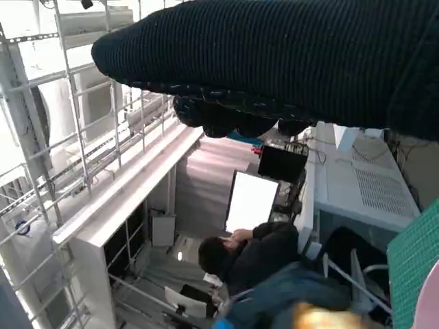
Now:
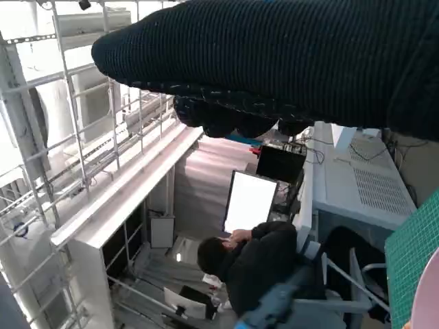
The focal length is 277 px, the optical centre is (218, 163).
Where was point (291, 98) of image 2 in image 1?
on the gripper
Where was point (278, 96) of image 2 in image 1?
on the gripper
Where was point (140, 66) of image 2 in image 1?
on the gripper
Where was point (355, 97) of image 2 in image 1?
on the gripper
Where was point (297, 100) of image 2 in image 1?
on the gripper
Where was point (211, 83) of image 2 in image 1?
on the gripper
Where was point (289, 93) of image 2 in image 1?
on the gripper
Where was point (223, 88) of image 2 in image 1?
on the gripper
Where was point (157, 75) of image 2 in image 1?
on the gripper
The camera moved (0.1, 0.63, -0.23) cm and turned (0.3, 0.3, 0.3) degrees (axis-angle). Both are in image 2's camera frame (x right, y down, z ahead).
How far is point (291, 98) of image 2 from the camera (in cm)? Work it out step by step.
Same point in image 1: it moves with the camera, so can't triangulate
Depth ≈ 6.3 cm
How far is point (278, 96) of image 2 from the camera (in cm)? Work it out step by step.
Same point in image 1: it moves with the camera, so can't triangulate
Depth ≈ 6.4 cm
